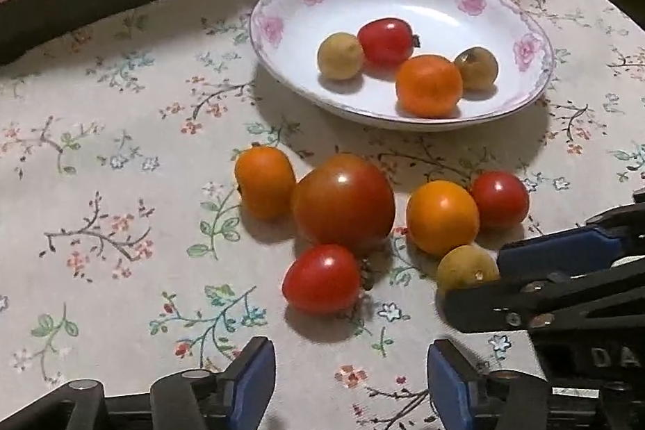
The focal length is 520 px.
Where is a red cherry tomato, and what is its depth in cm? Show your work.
Pixel: (322, 280)
Edges: (283, 279), (361, 279)
Size in the image = 361 - 283 = 78 px
True size ≈ 3.0 cm
Depth = focal length · true size / size in the image = 520 · 3.0 / 78 = 20.0 cm
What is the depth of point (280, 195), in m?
0.224
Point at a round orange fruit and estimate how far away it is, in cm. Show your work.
Pixel: (443, 214)
Edges: (408, 232), (474, 201)
Size in the image = √((474 - 408)² + (232 - 201)²) = 73 px
True size ≈ 3.2 cm
Depth = focal length · true size / size in the image = 520 · 3.2 / 73 = 22.8 cm
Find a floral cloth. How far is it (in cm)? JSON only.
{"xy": [64, 233], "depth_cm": 22.1}
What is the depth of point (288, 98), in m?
0.292
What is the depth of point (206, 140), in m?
0.268
